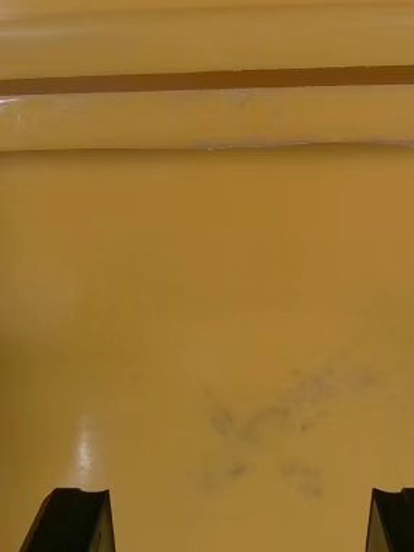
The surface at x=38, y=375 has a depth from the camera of 0.262 meters.
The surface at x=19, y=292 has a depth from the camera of 0.248 meters.
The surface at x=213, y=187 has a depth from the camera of 0.224 meters.
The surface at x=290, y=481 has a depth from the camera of 0.273 meters.
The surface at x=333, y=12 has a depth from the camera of 0.141 meters.
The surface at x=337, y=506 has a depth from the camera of 0.276 meters.
